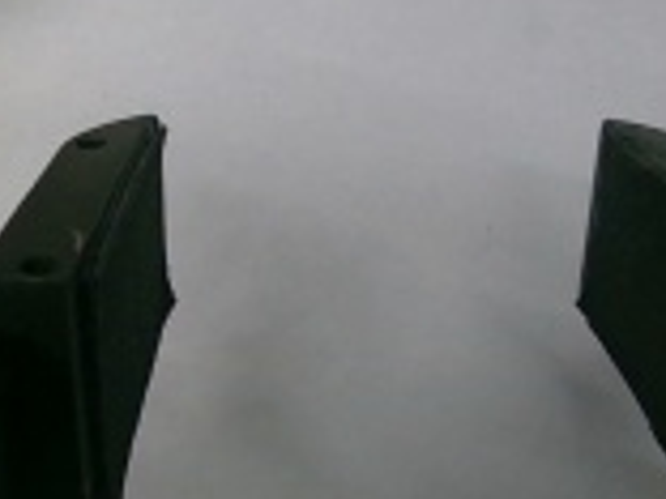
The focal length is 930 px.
closer to viewer the surface at (57, 249) vs the surface at (266, 223) = surface at (57, 249)
camera depth of the surface at (612, 108) (millimetres) = 135
depth reading for the surface at (185, 240) (millimetres) = 130
estimated depth of the surface at (548, 296) (millimetres) = 122
